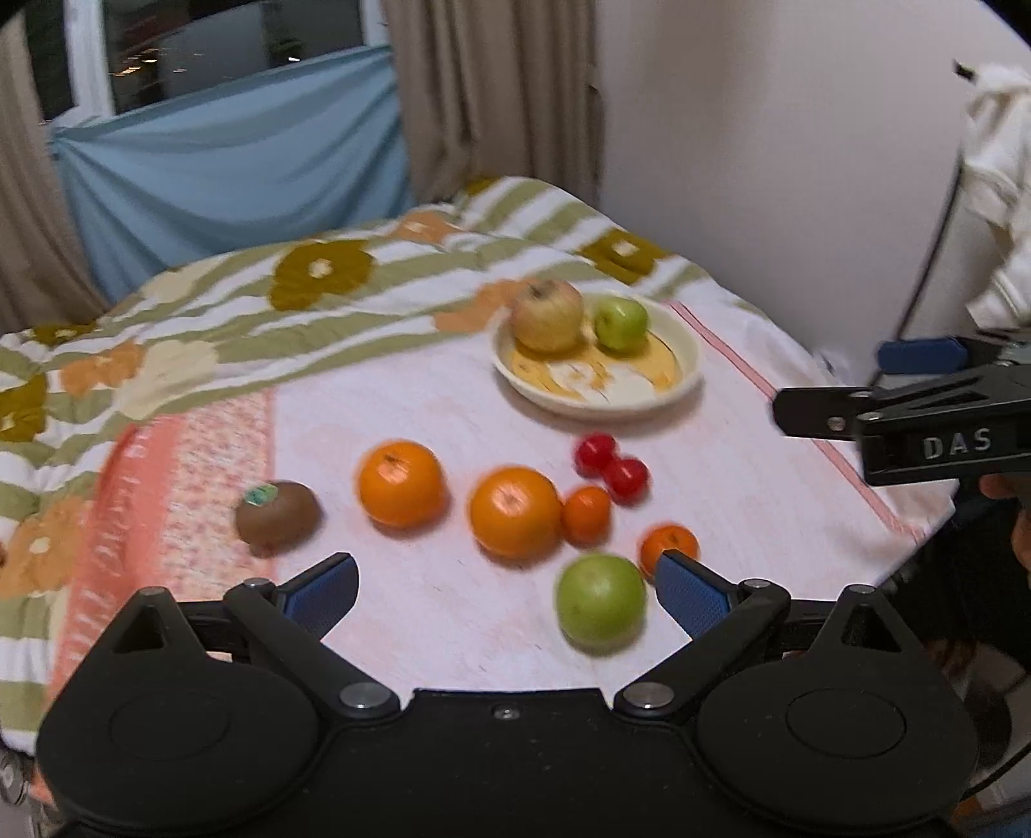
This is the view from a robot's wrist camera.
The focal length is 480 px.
**To widen the gap between the kiwi and the reddish-yellow apple at <548, 314> by moving only the reddish-yellow apple at <548, 314>, should it be shoved right or left in the image?**
right

**Suppose the kiwi and the small green apple at <620, 323> trade spots. Would the kiwi then be the one farther left in the image?**
no

**If the camera were level and pointing due south, would the cream plate at <680, 387> be toward the west or east?**
west

